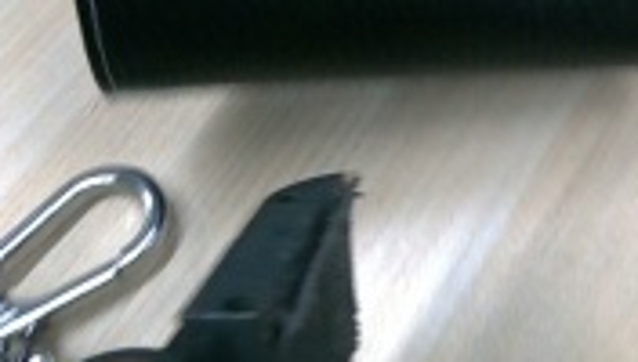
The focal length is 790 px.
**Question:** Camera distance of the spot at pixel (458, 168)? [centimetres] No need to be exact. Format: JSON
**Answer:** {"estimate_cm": 15}

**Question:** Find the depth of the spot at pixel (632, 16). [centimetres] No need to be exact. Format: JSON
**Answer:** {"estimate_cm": 12}

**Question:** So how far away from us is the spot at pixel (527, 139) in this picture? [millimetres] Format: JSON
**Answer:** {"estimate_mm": 145}

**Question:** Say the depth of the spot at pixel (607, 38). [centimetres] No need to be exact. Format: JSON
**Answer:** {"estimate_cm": 13}

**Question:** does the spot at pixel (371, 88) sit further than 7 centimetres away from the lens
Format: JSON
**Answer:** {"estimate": true}

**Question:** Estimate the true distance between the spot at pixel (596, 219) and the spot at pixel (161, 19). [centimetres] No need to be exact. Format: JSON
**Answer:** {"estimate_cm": 8}

